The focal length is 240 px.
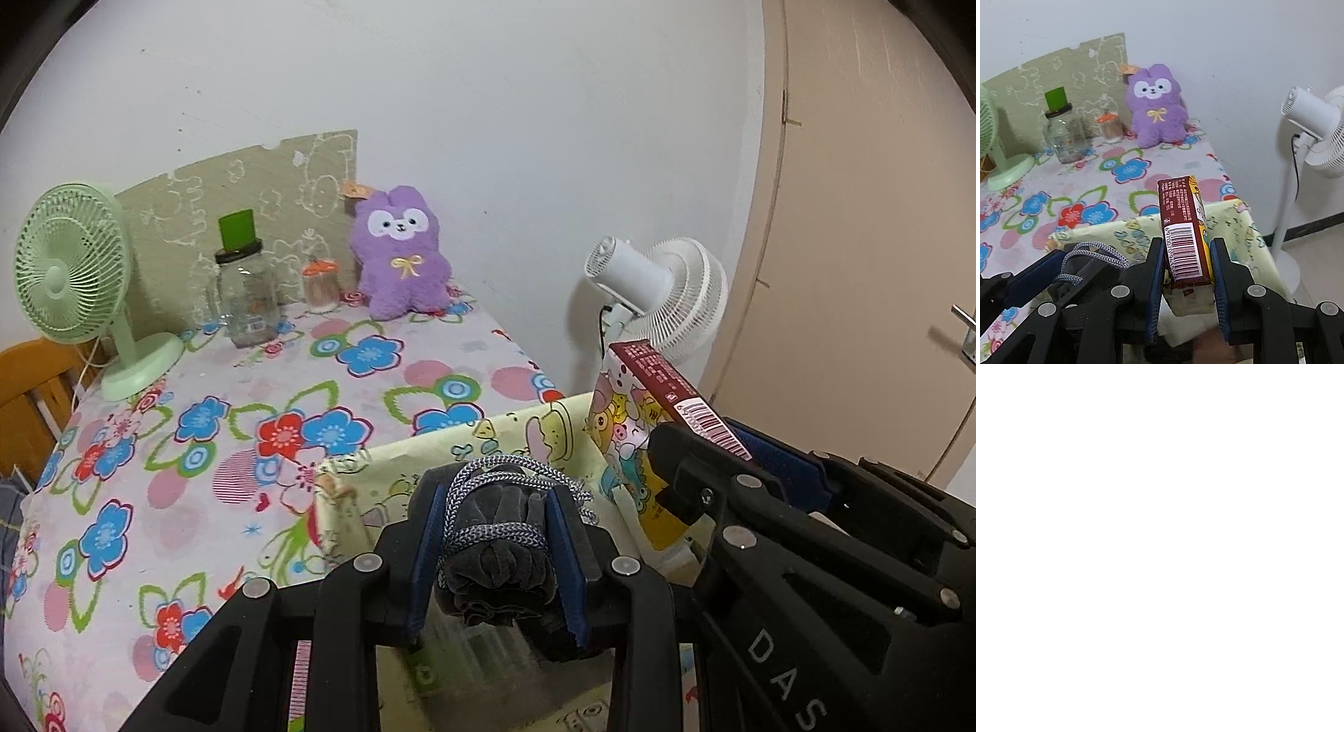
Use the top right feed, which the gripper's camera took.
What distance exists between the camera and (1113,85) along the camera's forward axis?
61.5 centimetres

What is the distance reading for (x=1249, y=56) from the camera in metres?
0.584

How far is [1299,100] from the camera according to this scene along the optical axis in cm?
49.9

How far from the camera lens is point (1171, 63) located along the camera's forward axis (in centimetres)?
59.3

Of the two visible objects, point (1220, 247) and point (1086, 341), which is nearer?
point (1086, 341)

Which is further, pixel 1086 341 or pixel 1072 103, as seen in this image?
pixel 1072 103

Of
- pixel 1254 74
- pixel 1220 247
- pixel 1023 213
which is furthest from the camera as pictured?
pixel 1254 74

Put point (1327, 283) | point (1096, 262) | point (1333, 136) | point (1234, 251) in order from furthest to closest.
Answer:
point (1327, 283)
point (1333, 136)
point (1234, 251)
point (1096, 262)

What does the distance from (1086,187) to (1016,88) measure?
423mm

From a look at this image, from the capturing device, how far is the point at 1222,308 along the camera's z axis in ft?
0.245

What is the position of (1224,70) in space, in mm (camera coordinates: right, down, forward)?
(169, -315, 607)

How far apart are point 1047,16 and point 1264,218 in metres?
1.062

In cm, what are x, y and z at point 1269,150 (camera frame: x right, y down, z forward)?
(36.5, -11.0, 75.9)

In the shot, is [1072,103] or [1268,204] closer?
[1072,103]

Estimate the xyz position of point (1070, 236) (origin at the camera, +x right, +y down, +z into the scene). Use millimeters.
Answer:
(-89, 52, 215)

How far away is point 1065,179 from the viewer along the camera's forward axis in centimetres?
50.9

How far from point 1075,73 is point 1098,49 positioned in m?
0.090

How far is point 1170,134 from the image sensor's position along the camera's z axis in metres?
0.544

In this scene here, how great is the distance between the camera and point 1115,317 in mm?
68

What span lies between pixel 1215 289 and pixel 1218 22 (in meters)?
0.656

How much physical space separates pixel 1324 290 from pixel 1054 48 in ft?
4.434

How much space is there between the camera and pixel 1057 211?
1.370 feet

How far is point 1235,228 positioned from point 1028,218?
0.386 meters
